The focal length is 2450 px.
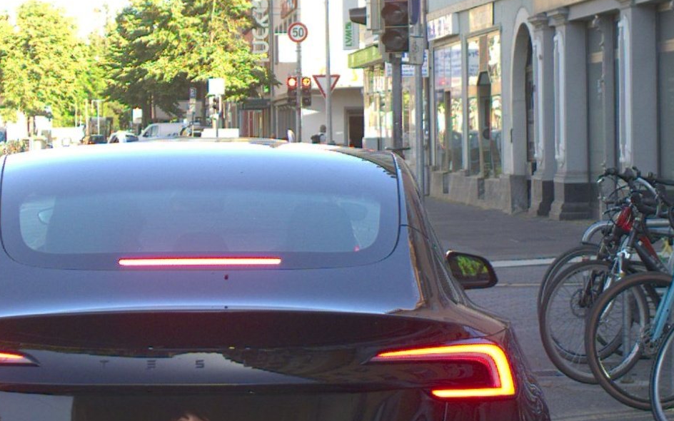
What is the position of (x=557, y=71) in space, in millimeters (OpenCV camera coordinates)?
(3543, -2216, 39475)

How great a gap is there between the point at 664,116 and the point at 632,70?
9.30ft

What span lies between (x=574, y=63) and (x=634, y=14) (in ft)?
13.1

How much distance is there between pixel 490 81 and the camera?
161 ft

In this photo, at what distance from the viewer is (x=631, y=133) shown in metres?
35.3

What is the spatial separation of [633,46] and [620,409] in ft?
75.6

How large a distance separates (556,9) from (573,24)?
1.67 meters

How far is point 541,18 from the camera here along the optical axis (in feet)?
139

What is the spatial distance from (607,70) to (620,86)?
1.03 ft

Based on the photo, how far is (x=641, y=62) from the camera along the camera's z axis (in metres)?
32.9

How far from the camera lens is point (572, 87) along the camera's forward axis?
3928cm

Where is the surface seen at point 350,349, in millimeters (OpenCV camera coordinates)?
(34, 335, 5960)

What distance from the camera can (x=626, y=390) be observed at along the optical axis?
41.0 feet

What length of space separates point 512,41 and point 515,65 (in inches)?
18.1

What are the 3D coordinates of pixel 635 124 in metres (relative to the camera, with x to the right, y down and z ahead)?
(4.27, -1.23, 35.37)

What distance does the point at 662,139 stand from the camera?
107ft

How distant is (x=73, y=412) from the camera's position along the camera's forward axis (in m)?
5.72

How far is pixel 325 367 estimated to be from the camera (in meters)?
5.77
